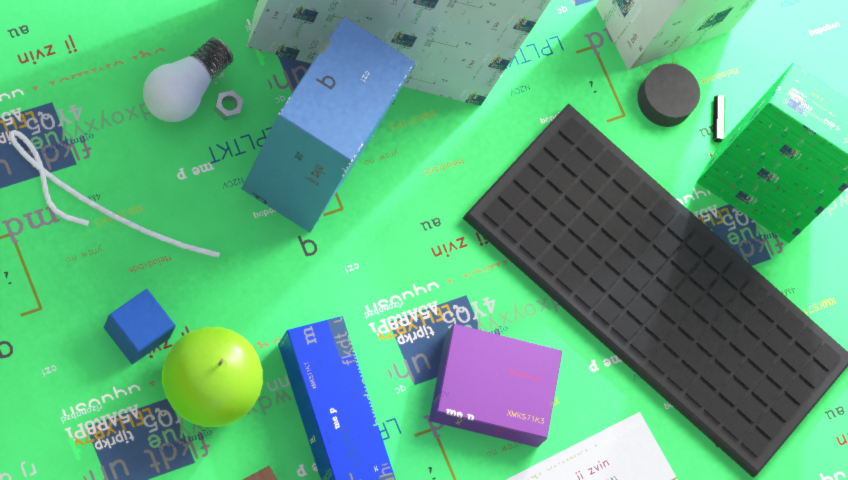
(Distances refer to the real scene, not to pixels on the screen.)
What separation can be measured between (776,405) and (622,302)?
143 millimetres

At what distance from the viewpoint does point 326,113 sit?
219.7 cm

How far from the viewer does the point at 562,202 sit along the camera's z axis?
237.7 centimetres

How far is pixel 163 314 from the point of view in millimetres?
2258

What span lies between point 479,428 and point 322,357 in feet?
0.44

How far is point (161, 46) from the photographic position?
2363 mm

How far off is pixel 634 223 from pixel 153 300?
391mm

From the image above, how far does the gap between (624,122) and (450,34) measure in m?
0.21

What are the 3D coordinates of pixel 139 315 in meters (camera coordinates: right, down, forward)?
(-0.210, 0.056, 2.254)

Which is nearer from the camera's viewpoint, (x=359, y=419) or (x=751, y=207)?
(x=359, y=419)

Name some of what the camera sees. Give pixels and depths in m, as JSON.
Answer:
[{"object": "cube", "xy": [139, 326], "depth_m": 2.251}]

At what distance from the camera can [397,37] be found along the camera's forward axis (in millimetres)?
2312

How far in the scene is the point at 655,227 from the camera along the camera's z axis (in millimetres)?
2388

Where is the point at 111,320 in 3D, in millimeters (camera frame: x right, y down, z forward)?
(-230, 59, 2253)

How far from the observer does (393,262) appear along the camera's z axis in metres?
2.35

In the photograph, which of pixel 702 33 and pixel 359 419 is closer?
pixel 359 419

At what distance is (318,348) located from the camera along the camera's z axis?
227.2 cm
